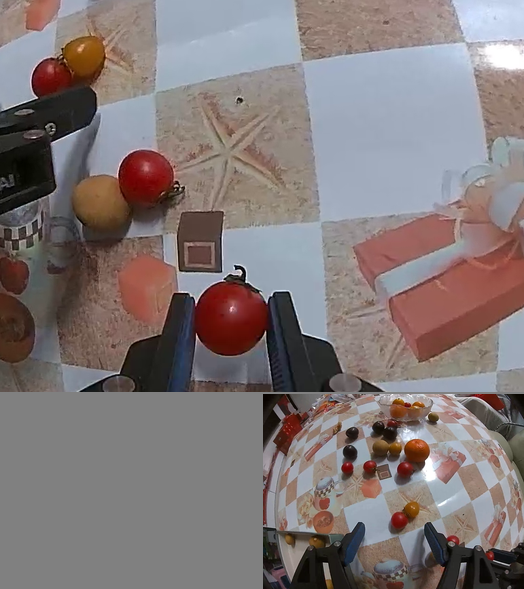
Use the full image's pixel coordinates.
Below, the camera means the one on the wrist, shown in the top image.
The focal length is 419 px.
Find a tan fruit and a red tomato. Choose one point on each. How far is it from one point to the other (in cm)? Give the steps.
Tan fruit: pixel (100, 202), depth: about 16.5 cm
Red tomato: pixel (146, 178), depth: about 16.0 cm
Gap in the image plane: about 2.2 cm
Depth gap = 16.5 - 16.0 = 0.5 cm
Distance = sqrt(gap in the image plane^2 + depth gap^2) = sqrt(2.2^2 + 0.5^2) = 2.3 cm
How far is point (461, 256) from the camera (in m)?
0.134
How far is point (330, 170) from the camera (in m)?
0.153
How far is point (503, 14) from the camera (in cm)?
13.0
